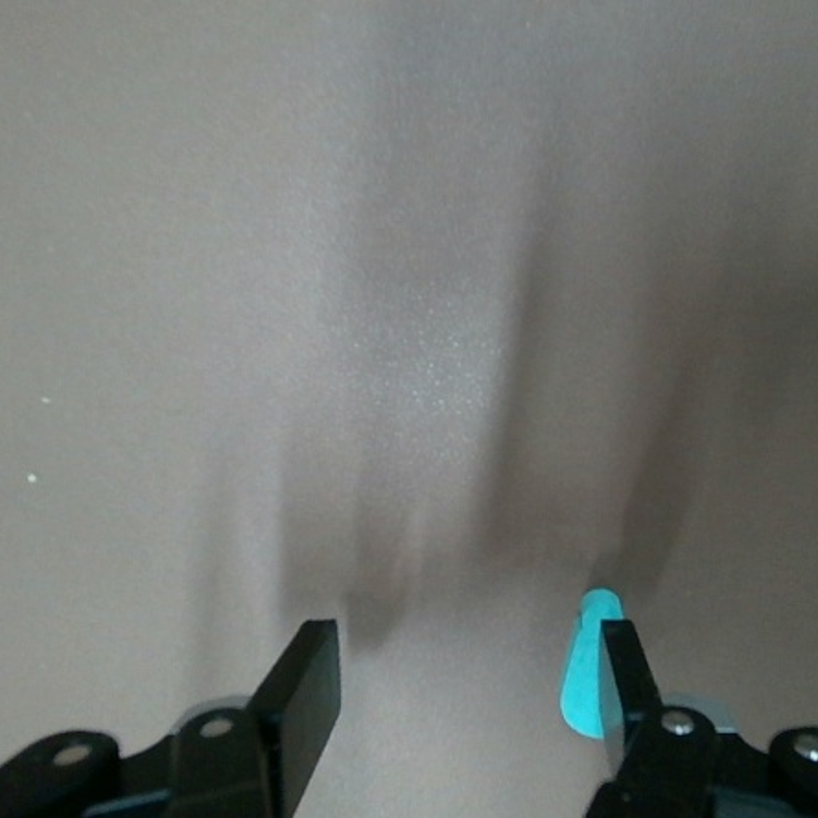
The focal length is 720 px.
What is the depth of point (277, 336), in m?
0.162
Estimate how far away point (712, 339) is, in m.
0.157
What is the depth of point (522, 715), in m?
0.172
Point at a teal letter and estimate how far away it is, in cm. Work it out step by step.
Pixel: (581, 671)
Endpoints: (578, 732), (602, 589)
Apparent size = √((602 - 578)² + (732 - 589)²) = 145 px
Actual size ≈ 3.3 cm
Depth = focal length · actual size / apparent size = 720 · 3.3 / 145 = 16.4 cm
